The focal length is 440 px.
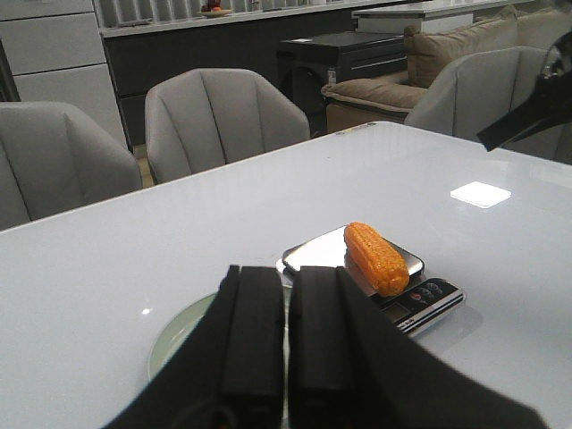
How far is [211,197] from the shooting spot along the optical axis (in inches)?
33.53

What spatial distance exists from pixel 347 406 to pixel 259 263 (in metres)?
0.56

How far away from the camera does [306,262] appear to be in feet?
1.83

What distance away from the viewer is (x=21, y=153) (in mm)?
1040

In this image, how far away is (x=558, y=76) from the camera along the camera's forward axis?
353mm

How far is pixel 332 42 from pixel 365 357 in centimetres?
230.3

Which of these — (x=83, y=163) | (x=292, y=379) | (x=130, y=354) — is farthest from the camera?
(x=83, y=163)

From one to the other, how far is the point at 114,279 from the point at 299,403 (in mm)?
607

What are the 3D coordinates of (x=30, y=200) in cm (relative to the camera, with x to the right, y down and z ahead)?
(-61.6, 1.4, 106.4)

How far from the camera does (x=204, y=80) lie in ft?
4.22

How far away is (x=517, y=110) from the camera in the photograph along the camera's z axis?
38.2 centimetres

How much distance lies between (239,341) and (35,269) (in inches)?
27.48

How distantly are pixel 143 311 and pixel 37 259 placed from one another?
0.842 feet

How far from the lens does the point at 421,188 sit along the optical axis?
2.654 feet

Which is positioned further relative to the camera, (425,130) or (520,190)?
(425,130)

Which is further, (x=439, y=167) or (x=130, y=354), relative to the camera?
(x=439, y=167)

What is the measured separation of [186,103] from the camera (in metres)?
1.24

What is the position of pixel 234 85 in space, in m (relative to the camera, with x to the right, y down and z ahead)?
(-0.154, -0.323, 1.298)

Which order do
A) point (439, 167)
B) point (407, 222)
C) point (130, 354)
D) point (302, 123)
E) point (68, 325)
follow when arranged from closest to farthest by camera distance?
point (130, 354) → point (68, 325) → point (407, 222) → point (439, 167) → point (302, 123)

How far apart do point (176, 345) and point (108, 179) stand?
0.70 meters

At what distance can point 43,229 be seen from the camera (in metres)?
0.79

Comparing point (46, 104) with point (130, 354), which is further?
point (46, 104)

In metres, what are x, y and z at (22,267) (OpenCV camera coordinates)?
(-0.405, 0.112, 0.678)
